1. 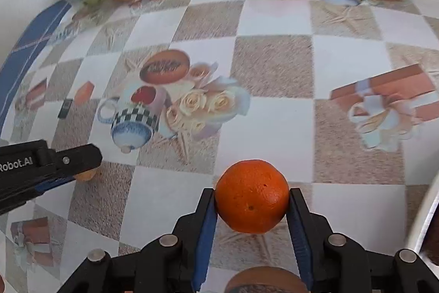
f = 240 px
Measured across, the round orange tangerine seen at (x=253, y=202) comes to 3 centimetres.
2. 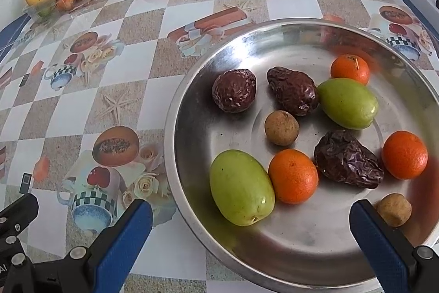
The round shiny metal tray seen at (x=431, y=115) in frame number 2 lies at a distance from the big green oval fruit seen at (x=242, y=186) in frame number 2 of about 18 centimetres.
